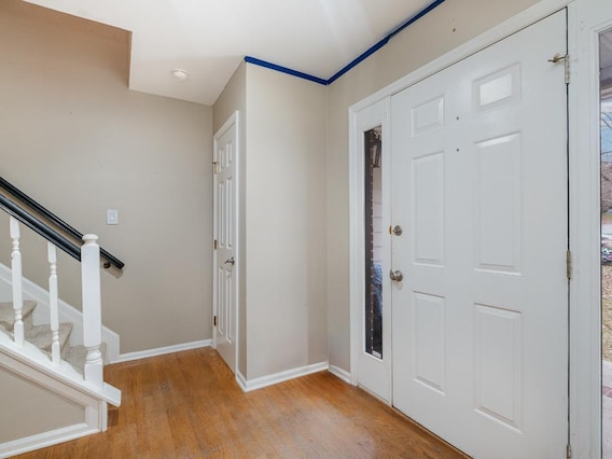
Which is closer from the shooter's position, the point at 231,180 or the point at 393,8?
the point at 393,8

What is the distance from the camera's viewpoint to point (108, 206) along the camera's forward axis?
2494 mm

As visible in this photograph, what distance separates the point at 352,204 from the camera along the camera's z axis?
219 centimetres

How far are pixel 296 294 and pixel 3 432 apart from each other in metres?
1.76

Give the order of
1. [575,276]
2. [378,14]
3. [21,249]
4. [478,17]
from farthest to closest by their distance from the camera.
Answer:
[21,249]
[378,14]
[478,17]
[575,276]

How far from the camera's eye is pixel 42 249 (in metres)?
2.27

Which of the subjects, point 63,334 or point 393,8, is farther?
point 63,334

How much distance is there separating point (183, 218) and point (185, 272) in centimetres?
52

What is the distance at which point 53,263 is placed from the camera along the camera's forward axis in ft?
5.23

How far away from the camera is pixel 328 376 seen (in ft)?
7.67

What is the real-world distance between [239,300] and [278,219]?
0.68 m

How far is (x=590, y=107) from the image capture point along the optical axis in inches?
45.0

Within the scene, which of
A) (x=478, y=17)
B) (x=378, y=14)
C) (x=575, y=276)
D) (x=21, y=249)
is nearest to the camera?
(x=575, y=276)

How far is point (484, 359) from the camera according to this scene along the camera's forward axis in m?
1.46

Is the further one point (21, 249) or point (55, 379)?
point (21, 249)

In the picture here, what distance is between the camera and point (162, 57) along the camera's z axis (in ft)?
6.88

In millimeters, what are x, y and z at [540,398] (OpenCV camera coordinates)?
(965, 697, 1272)

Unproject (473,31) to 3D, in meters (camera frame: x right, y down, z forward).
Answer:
(0.81, -0.96, 1.47)

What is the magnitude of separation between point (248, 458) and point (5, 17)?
3.48 metres

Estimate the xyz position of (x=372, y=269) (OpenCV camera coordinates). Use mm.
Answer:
(459, 283, 2115)

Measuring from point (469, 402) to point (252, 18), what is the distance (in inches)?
93.6

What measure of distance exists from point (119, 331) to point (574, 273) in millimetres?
3054

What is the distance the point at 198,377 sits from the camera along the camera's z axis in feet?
7.51
